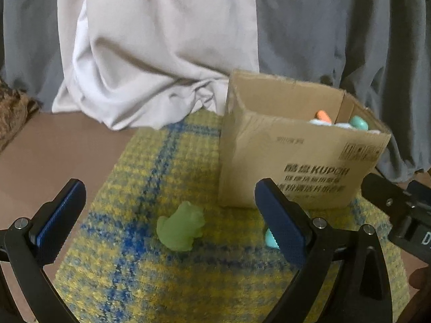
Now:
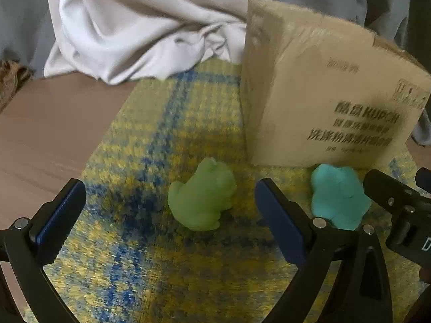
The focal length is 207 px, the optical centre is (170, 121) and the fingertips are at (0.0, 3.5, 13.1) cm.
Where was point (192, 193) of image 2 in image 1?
[173, 225]
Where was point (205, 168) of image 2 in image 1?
[183, 208]
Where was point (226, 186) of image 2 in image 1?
[197, 222]
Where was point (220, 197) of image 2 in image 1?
[193, 229]
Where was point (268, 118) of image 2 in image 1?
[231, 176]
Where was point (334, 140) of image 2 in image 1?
[287, 189]
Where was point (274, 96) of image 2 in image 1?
[234, 162]
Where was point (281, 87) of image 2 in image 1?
[239, 156]
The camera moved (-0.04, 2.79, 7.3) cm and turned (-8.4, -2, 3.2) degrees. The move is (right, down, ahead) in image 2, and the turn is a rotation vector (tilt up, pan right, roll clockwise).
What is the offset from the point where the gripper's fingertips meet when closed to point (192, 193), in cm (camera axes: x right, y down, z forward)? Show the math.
Match in image 1: (173, 225)
Lens distortion: too large to triangulate
Depth by eye: about 15.6 cm
Right of the camera: about 1.7 cm
Down from the camera: about 5.8 cm
From the fingertips = (right, down, depth) - fingertips = (1.7, 5.8, 15.6) - (0.0, 3.5, 13.1) = (1.7, 2.3, 2.5) cm
Between the fingers? no
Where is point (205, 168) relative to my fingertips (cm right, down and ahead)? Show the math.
Match in image 1: (183, 208)
Lens distortion: too large to triangulate
Depth by eye: about 16.0 cm
Right of the camera: about 2.8 cm
Down from the camera: about 3.8 cm
From the fingertips = (right, down, depth) - fingertips = (2.8, 3.8, 16.0) - (0.0, 3.5, 13.1) = (2.8, 0.3, 2.9) cm
Between the fingers? no
